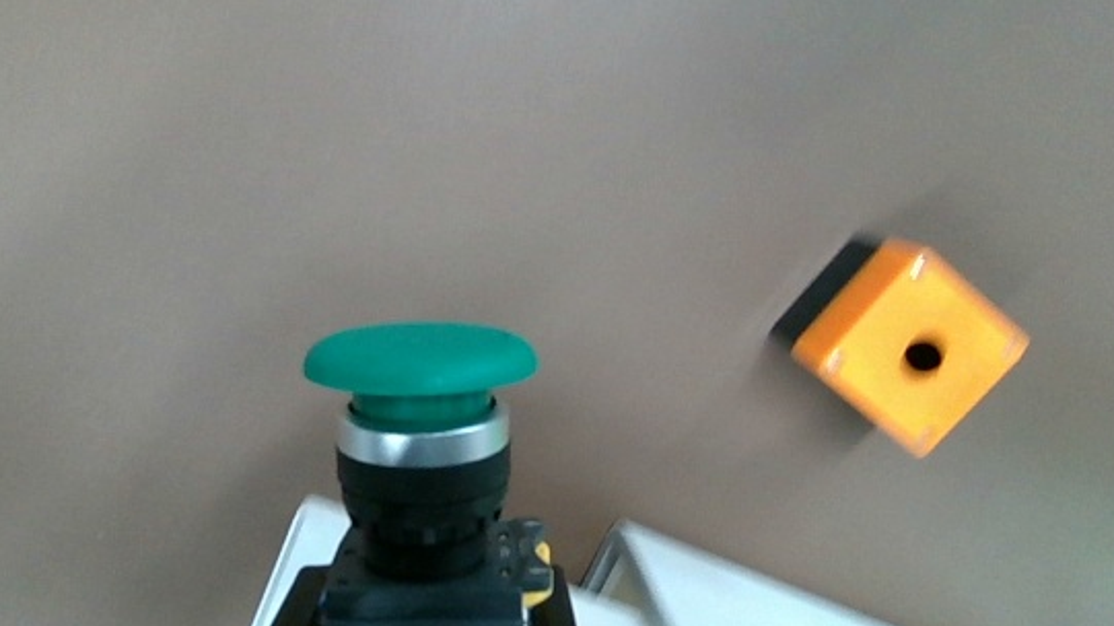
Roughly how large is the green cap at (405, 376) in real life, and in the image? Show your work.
Real size ~ 3.9 cm
Edges: (305, 376), (528, 376)
Size in the image = 528 - 305 = 223 px
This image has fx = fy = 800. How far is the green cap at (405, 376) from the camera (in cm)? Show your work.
Depth = focal length * real size / size in the image = 800 * 3.9 / 223 = 14.0 cm
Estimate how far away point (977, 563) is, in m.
0.486
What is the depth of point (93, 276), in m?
0.417
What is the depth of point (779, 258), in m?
0.432
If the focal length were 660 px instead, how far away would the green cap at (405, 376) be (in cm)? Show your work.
Depth = focal length * real size / size in the image = 660 * 3.9 / 223 = 11.5 cm
